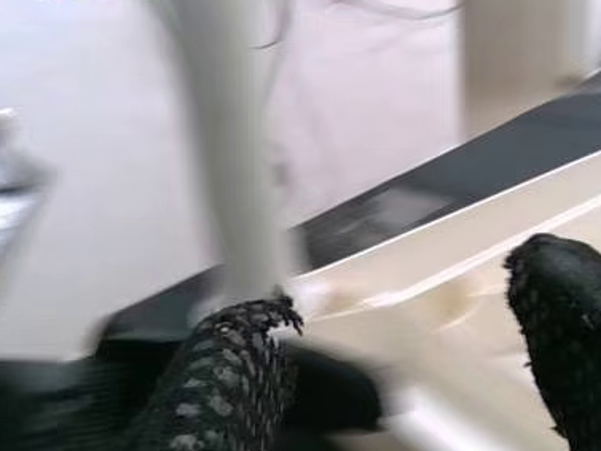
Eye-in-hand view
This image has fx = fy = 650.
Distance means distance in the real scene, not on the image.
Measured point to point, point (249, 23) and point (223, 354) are 18.9 cm apart.
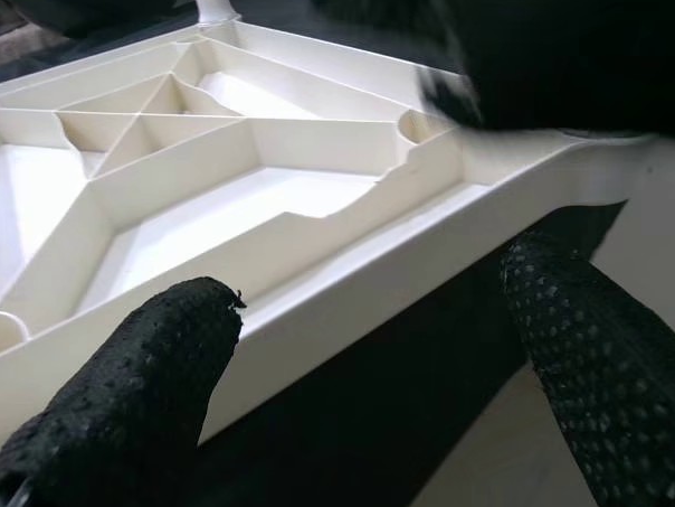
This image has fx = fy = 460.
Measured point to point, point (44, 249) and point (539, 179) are 19.8 cm apart.
